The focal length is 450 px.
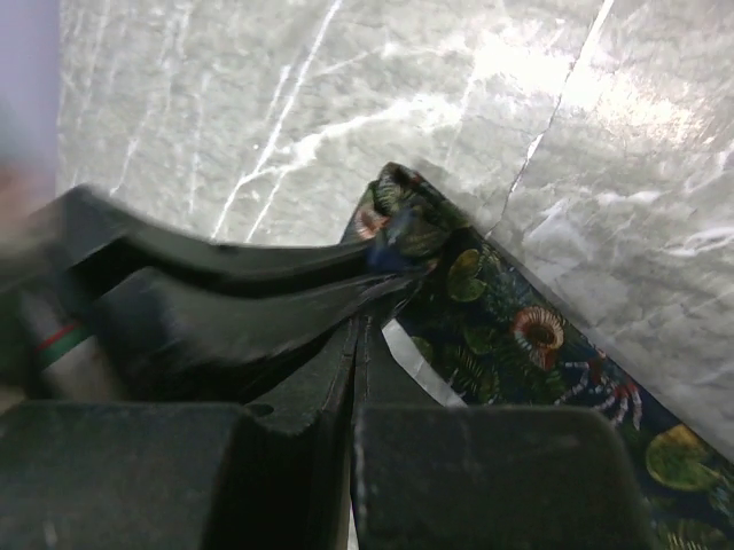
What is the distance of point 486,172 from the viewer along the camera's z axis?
178 mm

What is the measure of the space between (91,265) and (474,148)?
140mm

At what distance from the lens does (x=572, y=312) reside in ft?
0.54

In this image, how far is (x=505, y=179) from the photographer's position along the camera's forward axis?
0.17 meters

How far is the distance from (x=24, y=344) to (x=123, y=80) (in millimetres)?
365

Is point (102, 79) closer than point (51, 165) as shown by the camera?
Yes

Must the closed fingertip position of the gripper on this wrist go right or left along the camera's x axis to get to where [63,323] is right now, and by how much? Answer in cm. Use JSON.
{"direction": "left", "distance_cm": 5.4}

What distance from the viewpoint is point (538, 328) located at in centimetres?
16.3

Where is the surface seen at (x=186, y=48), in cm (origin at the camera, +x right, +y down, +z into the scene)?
(-12.9, -15.3, 30.5)

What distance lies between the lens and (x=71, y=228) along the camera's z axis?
92 millimetres

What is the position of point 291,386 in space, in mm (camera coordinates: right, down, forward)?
(-16, 22, 88)

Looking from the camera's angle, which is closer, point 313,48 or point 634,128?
point 634,128

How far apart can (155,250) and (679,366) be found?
6.26 inches

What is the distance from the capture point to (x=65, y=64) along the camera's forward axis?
1.489 ft

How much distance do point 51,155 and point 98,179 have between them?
0.14 metres

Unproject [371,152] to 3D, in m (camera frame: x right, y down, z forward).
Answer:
(-0.002, -0.057, 0.214)

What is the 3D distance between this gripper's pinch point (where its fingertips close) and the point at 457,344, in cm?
5.5

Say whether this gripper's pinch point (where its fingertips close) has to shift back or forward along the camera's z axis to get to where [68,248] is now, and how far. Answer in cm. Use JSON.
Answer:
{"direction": "back", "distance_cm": 5.9}

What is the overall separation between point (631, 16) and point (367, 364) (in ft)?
0.45

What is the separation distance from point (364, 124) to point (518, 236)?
9.3 cm

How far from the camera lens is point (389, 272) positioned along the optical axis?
16.5 cm

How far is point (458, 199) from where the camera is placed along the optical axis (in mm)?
188

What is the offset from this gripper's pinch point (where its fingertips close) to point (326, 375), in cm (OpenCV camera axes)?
(-0.5, 0.3, -5.5)

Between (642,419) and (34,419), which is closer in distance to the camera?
(34,419)

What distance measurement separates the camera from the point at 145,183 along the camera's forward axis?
0.37m

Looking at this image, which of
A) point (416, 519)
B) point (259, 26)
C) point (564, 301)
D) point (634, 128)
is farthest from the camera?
point (259, 26)

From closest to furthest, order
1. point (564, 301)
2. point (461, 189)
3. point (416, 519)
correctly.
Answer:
point (416, 519) → point (564, 301) → point (461, 189)
